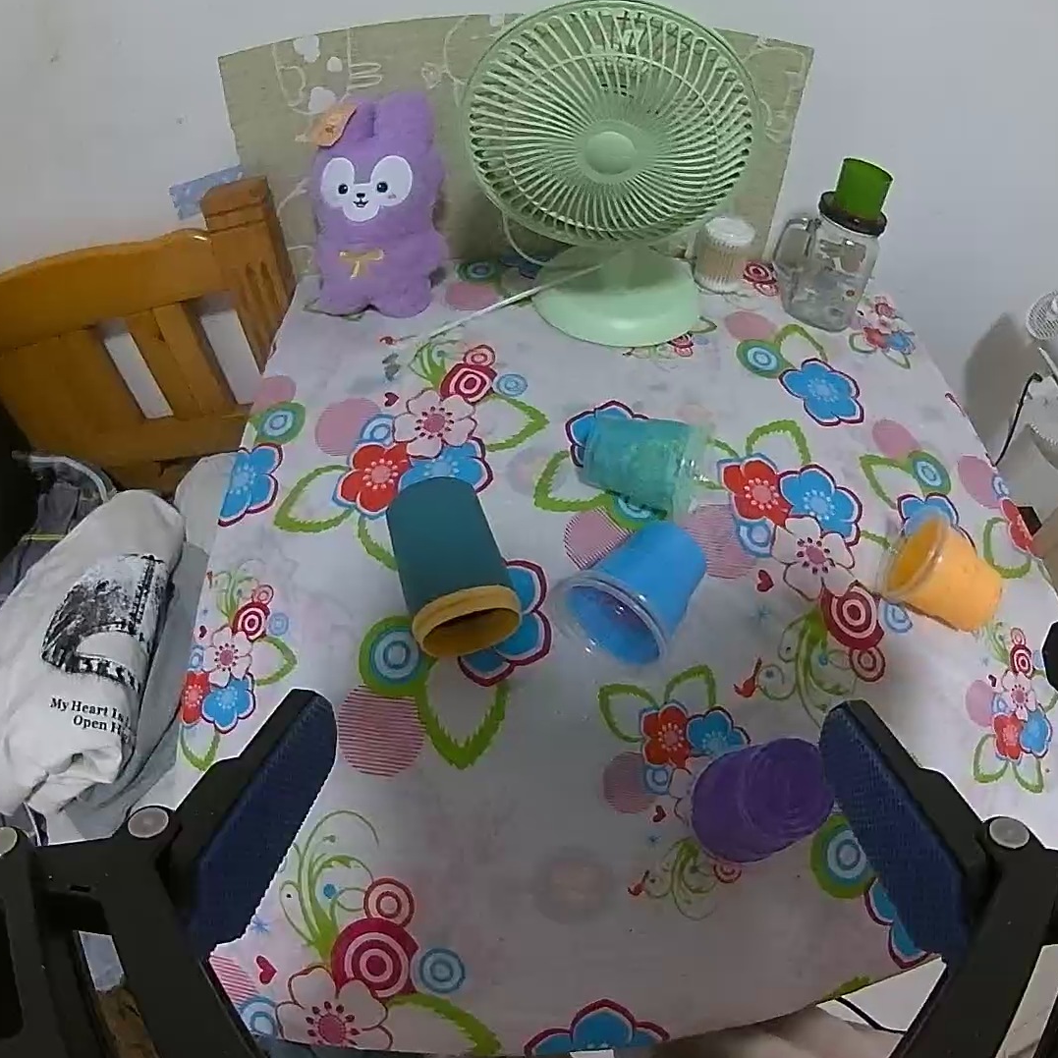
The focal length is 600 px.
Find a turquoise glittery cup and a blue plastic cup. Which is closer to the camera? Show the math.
Turquoise glittery cup: pixel (640, 462), depth ≈ 41.2 cm
Blue plastic cup: pixel (635, 592), depth ≈ 33.3 cm
Depths: 33.3 < 41.2
Closer to the camera: blue plastic cup
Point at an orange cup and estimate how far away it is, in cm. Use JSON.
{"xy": [944, 573], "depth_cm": 36.0}
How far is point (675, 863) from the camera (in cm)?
31.2
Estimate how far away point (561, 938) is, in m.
0.284
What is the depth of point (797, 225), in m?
0.557
